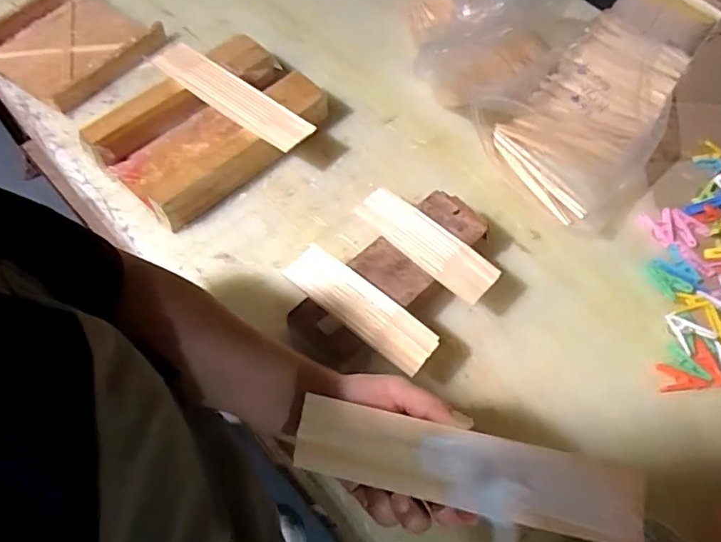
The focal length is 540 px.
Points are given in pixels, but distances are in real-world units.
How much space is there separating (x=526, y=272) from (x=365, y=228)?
212 mm

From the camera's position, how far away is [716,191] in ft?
2.400

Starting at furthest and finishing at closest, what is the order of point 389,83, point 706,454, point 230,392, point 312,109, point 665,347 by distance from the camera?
point 389,83 > point 312,109 > point 665,347 > point 706,454 > point 230,392

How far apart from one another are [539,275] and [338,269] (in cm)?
26.4

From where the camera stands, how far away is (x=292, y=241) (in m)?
0.683

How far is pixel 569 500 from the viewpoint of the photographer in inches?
14.49

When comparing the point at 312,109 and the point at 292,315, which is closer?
the point at 292,315

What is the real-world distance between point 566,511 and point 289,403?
208 mm

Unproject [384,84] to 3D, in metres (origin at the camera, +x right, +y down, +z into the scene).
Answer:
(0.038, -0.291, 0.835)

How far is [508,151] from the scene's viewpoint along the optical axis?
774mm

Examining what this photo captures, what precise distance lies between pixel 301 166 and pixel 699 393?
56.1cm

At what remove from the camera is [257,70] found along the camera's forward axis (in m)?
0.774

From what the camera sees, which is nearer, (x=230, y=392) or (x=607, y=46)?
(x=230, y=392)

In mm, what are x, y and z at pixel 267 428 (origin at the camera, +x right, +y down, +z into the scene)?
(-71, 120, 415)

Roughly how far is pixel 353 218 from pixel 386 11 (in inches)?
17.50

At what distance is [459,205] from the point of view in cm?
65.2

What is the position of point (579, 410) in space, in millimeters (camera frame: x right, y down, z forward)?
(248, 158, 611)

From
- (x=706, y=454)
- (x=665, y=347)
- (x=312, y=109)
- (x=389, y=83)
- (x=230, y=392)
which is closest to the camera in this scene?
(x=230, y=392)

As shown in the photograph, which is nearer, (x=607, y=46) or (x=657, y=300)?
(x=657, y=300)

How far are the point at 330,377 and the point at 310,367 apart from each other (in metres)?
0.018

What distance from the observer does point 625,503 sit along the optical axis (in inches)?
14.41

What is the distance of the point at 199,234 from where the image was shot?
69.2 centimetres

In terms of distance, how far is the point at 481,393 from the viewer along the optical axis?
2.007 feet
